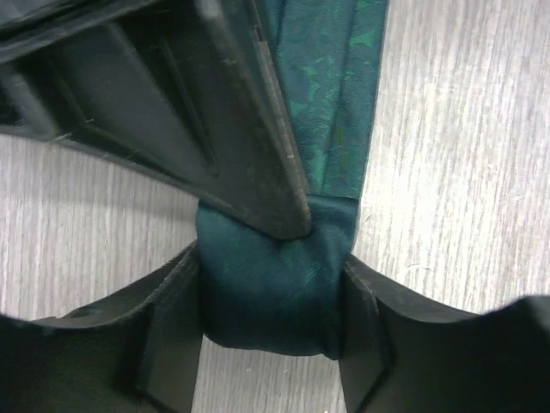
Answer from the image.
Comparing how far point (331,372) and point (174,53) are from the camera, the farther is point (331,372).
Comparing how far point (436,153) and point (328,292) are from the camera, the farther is point (436,153).
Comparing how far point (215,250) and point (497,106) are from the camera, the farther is point (497,106).
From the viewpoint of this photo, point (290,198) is 4 inches away.
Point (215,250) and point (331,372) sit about 3 inches from each other.
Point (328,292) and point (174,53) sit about 3 inches from each other.
